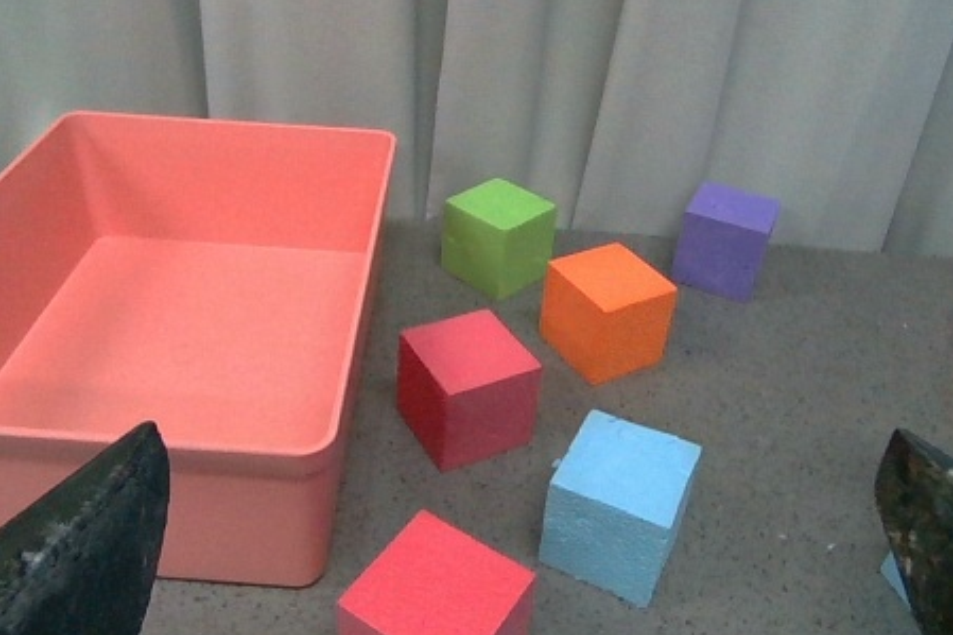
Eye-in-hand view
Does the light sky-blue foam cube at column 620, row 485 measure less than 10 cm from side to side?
Yep
